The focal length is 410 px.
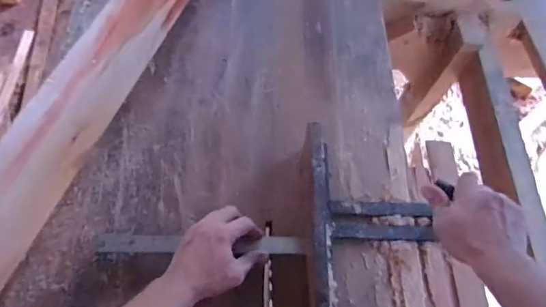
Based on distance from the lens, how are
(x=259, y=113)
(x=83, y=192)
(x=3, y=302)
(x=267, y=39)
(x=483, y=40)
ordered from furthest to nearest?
(x=483, y=40) > (x=267, y=39) > (x=259, y=113) > (x=83, y=192) > (x=3, y=302)

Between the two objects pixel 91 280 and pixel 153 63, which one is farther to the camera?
pixel 153 63

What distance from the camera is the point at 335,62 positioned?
781mm

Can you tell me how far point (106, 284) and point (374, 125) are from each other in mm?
491

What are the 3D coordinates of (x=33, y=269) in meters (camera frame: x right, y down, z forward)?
(-0.333, 0.161, 0.563)

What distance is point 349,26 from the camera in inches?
32.47

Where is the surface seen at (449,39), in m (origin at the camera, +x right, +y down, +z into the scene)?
(0.412, -0.265, 0.947)

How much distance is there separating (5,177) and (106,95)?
0.646ft

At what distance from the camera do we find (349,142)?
691 millimetres

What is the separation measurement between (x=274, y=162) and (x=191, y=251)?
0.210 metres

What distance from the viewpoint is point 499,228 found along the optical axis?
1.581 feet

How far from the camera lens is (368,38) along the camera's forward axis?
0.812 metres

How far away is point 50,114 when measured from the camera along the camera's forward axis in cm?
56.1

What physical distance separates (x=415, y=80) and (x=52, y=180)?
87.1 cm

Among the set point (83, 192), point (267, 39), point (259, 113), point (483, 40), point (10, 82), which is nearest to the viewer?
point (83, 192)

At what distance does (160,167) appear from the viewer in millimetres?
648

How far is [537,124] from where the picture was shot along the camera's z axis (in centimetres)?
161.6

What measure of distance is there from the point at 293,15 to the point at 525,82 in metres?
1.323

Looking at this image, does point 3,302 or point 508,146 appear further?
point 508,146

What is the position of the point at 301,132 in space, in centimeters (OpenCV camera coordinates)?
(4.8, -3.5, 68.9)

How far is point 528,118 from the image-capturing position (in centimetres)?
166.0

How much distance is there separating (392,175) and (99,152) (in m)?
0.479

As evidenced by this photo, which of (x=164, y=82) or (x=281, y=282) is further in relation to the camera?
(x=164, y=82)
